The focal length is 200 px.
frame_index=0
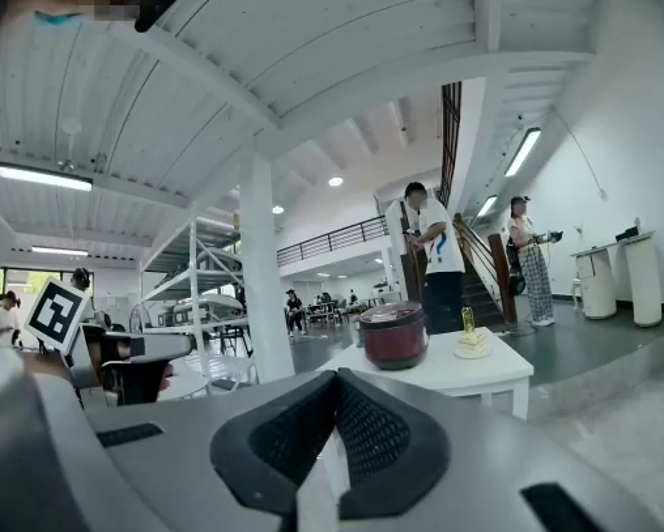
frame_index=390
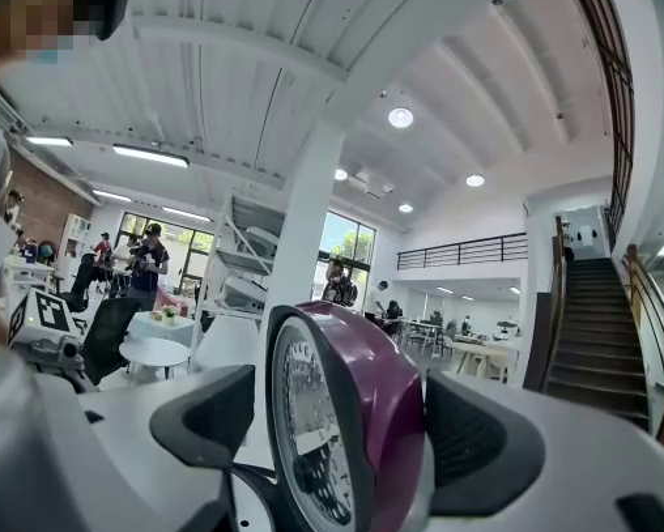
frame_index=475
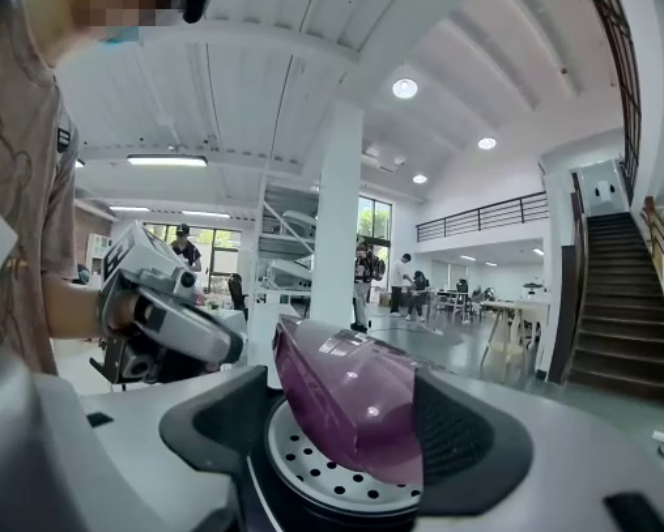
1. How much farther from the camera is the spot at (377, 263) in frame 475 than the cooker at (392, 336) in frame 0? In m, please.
2.84 m
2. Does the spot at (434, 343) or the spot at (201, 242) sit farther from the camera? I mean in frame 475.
the spot at (201, 242)
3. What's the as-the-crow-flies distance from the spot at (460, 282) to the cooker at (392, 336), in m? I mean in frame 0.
1.29 m
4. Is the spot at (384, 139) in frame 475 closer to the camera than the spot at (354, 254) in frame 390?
yes
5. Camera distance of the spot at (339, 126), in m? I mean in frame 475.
1.43 m
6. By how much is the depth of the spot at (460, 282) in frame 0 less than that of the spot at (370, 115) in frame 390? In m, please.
3.00 m
